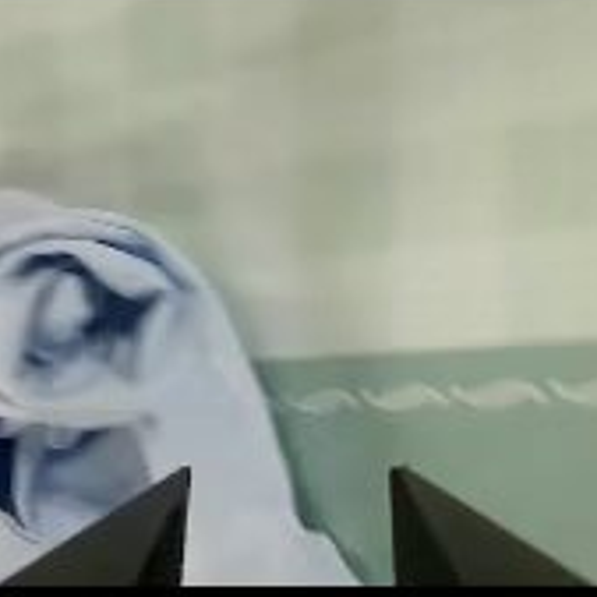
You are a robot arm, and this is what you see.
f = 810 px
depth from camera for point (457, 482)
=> 12.4 inches
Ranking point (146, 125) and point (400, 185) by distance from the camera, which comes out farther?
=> Point (146, 125)
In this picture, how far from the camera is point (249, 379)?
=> 13.6 inches
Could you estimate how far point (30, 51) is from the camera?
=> 15.2 inches
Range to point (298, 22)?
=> 12.6 inches
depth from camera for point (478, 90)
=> 11.5 inches
